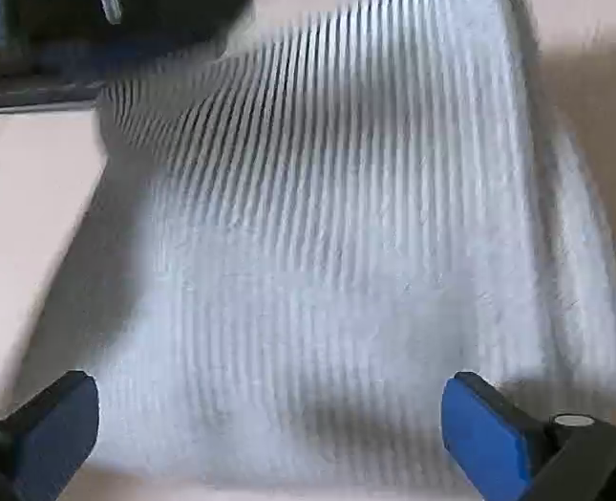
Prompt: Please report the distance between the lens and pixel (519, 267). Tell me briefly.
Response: The camera is 0.182 metres from pixel (519, 267).

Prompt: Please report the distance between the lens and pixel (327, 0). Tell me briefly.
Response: The camera is 0.371 metres from pixel (327, 0).

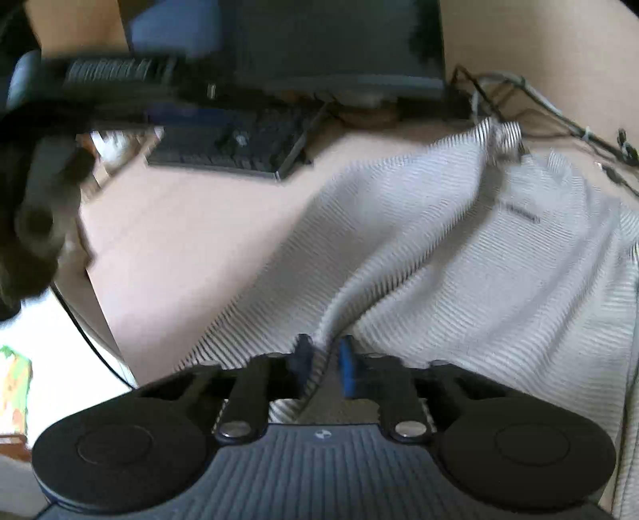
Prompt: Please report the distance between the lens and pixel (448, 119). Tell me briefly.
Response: The camera is 0.354 metres from pixel (448, 119).

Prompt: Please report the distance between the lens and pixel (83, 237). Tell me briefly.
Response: The camera is 0.452 metres from pixel (83, 237).

